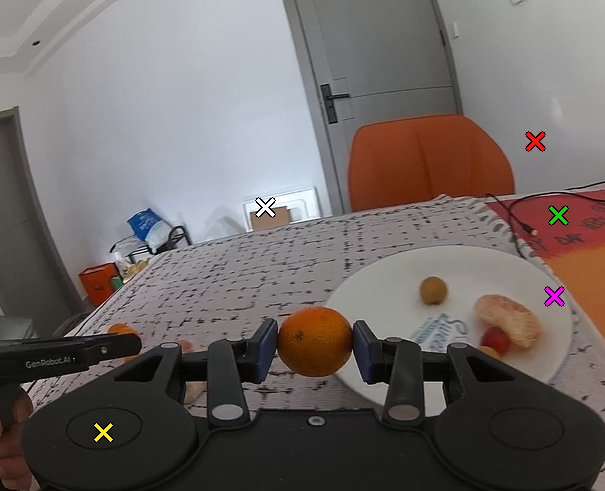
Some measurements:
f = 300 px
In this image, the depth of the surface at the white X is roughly 184.4 centimetres.
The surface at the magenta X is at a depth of 17.4 centimetres.
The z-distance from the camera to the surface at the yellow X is 4.1 centimetres.
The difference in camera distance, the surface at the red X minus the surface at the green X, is 45.2 centimetres.
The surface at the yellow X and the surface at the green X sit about 57.5 centimetres from each other.
